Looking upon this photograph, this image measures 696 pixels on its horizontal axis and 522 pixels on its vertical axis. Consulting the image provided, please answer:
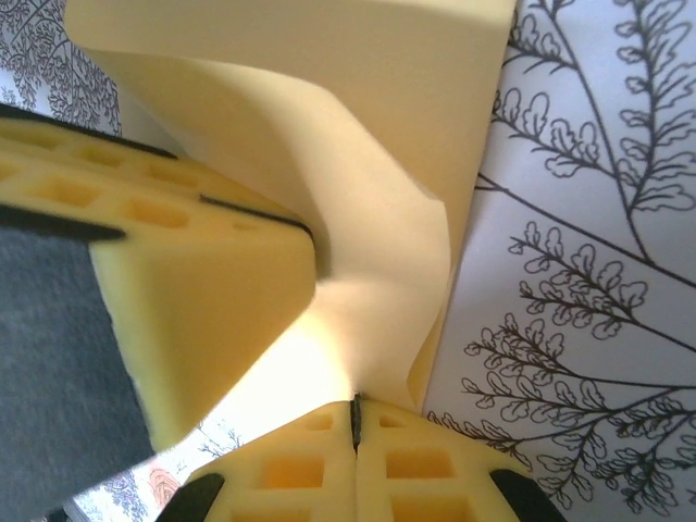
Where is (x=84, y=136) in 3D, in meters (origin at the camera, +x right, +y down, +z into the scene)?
(-0.052, -0.024, 0.083)

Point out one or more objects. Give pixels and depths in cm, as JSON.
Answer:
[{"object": "big yellow block", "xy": [197, 273], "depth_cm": 5.8}, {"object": "paper", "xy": [359, 163], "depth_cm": 7.1}]

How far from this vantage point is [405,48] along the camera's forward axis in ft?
0.206

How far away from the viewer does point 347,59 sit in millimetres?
68

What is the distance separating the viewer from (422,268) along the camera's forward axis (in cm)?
7.2

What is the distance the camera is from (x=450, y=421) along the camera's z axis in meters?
0.081

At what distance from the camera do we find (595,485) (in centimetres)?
6.8

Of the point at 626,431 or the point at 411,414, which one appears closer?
the point at 626,431

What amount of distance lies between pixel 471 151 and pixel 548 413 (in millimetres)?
44

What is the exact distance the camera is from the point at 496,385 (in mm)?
73

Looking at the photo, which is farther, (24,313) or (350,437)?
(350,437)

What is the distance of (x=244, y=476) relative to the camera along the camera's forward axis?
62 millimetres

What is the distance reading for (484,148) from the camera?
62 millimetres

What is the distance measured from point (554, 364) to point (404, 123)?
4.4cm

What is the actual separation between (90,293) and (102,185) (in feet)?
0.070

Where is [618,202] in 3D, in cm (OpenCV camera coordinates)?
(3.4, -0.7, 5.4)

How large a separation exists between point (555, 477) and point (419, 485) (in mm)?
29
